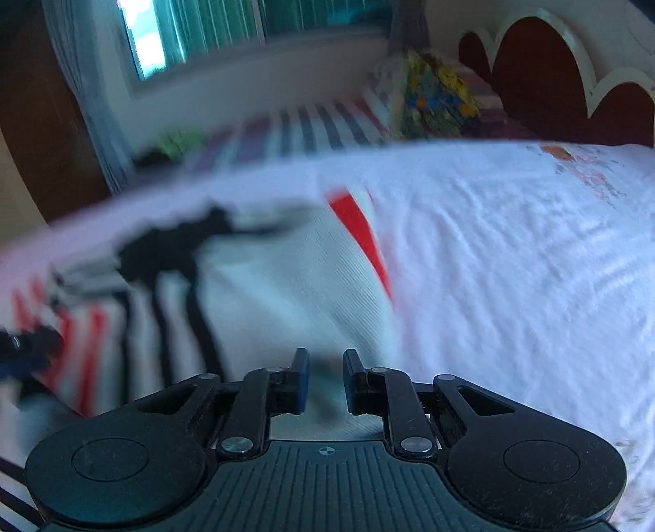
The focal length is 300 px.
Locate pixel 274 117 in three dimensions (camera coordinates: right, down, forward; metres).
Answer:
(-0.270, -0.904, 1.478)

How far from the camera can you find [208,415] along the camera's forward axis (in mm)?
71

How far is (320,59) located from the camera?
1.365m

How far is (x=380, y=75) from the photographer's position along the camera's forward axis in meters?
1.207

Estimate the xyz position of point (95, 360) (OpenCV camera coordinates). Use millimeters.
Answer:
(-194, 65, 201)

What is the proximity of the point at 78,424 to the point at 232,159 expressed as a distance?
1260 mm

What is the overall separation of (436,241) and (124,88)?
199.0 cm

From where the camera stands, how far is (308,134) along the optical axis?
119.6 centimetres

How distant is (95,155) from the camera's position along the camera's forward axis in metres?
1.452

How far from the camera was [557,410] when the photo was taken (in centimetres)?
13.5

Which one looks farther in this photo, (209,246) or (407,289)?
(209,246)

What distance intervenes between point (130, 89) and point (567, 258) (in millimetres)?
2076

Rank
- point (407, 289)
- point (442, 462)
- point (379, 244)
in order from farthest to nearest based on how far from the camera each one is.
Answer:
point (379, 244), point (407, 289), point (442, 462)

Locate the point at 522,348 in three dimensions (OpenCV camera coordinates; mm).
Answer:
(134, 44, 171)

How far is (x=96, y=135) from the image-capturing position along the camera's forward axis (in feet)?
4.142

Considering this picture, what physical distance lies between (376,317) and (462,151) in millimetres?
327

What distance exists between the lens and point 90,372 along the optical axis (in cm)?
19.3

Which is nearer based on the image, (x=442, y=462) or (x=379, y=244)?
(x=442, y=462)

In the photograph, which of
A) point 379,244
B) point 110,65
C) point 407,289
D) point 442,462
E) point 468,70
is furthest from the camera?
point 110,65

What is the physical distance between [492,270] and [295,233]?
165 millimetres

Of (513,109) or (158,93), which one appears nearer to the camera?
(513,109)

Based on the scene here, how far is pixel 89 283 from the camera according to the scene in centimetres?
27.1

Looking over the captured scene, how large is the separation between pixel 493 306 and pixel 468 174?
0.201 meters
